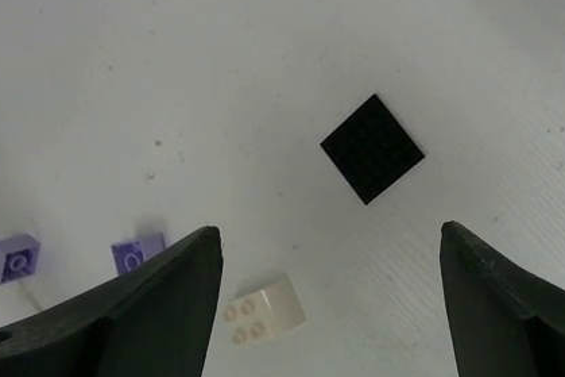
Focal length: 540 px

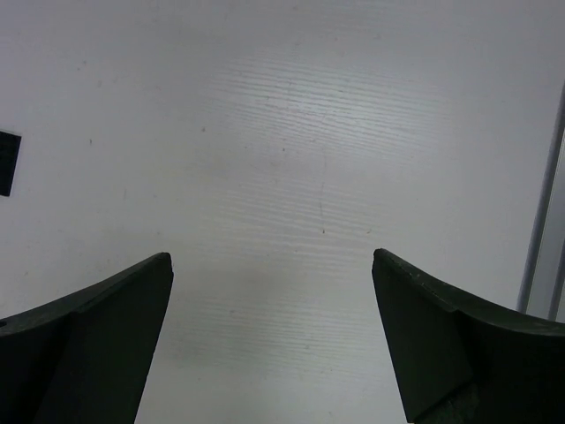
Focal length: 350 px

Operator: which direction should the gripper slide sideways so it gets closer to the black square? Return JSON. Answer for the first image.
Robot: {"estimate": "right"}
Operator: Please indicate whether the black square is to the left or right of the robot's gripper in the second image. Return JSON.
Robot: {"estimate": "left"}
